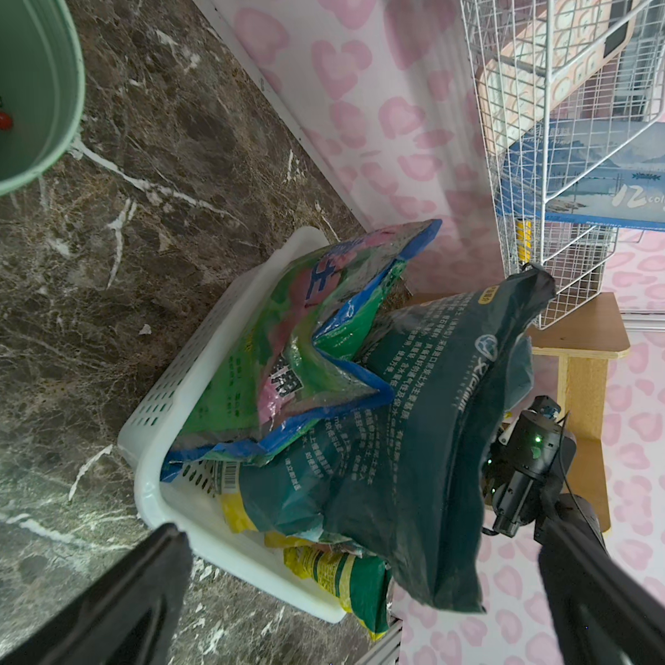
In a straight line, how far is the dark green bag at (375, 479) from the fingertips?
A. 14 cm
B. 9 cm
=> A
The white basket at (194, 370) is on the left or the right of the end effector?
A. right
B. left
=> B
Still short of the white basket at (194, 370) after the jaws advance 10 cm straight ahead?
A. Yes
B. No
=> A
